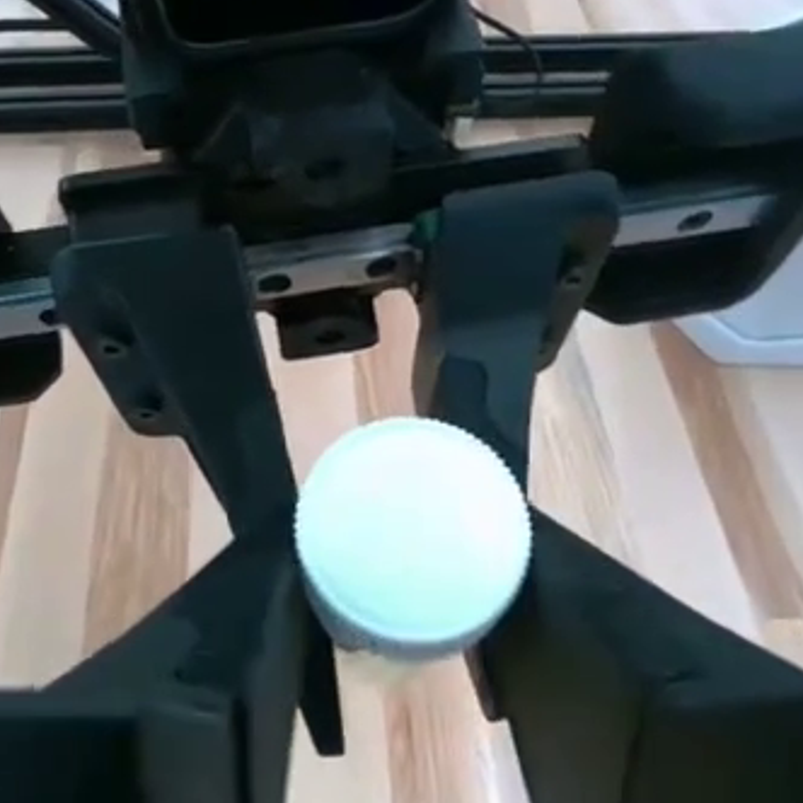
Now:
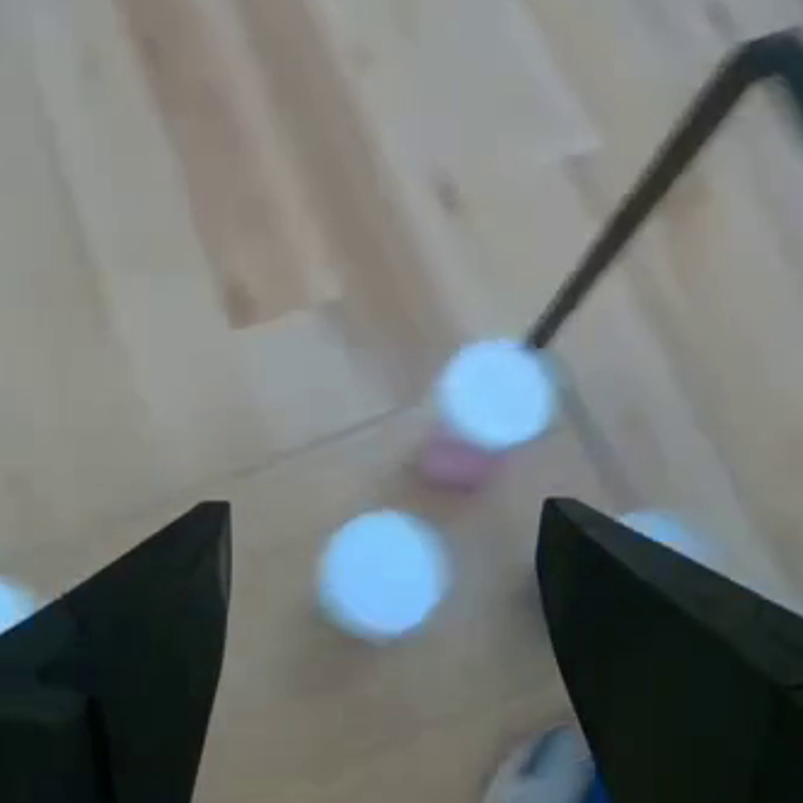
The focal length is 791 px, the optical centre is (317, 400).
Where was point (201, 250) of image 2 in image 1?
out of view
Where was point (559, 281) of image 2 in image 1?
out of view
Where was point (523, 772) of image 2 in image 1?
out of view
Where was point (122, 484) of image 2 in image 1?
out of view
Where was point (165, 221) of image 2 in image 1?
out of view
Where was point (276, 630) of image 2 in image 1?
out of view
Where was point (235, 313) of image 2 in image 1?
out of view
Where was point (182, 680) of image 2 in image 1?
on the gripper
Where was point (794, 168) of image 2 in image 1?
out of view
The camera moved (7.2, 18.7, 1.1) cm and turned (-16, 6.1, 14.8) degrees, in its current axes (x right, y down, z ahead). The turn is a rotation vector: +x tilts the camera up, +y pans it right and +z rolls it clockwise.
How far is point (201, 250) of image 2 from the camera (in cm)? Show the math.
In image 1: out of view, so can't triangulate
Estimated depth ≈ 31.3 cm
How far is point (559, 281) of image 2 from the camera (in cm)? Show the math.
In image 1: out of view, so can't triangulate
Estimated depth ≈ 31.1 cm
